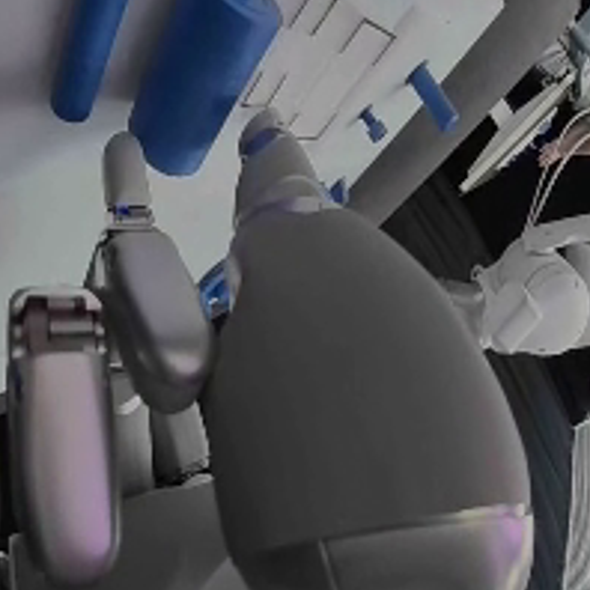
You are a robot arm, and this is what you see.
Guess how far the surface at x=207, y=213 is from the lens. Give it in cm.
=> 26.0
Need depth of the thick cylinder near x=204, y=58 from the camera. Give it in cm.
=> 10.6
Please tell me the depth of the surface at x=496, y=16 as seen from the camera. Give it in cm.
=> 32.3
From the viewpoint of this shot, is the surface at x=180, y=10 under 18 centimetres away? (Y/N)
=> Y.
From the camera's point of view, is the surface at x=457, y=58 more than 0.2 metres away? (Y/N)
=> Y.
